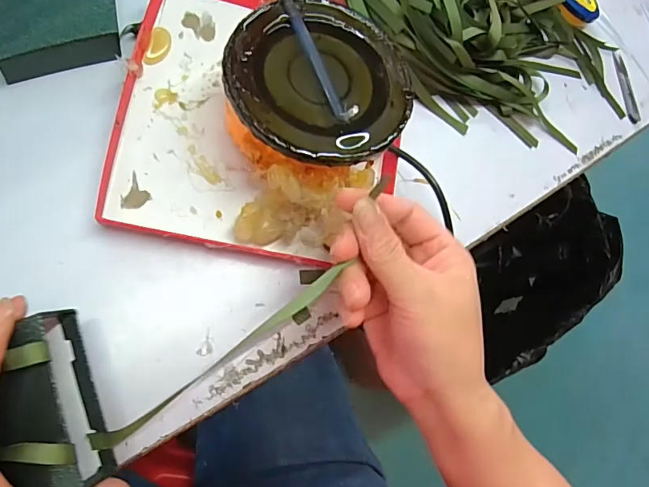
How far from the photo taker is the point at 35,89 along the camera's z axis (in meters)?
0.31

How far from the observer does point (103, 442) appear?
9.18 inches

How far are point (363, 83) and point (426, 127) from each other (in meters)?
0.11

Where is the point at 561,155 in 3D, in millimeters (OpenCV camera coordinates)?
(238, -97, 451)

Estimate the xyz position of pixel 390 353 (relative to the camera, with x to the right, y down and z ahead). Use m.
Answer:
(0.039, 0.063, 0.281)

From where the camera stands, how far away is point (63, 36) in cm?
29.3

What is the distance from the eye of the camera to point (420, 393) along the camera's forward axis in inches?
10.39

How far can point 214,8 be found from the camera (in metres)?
0.35

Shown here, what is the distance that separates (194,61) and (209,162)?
0.08 metres

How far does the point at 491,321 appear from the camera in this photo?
1.01 metres

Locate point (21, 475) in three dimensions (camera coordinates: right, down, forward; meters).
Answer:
(-0.152, 0.112, 0.193)

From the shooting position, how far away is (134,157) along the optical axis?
316mm

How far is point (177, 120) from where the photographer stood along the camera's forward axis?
0.33m

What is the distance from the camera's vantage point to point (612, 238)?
2.818ft
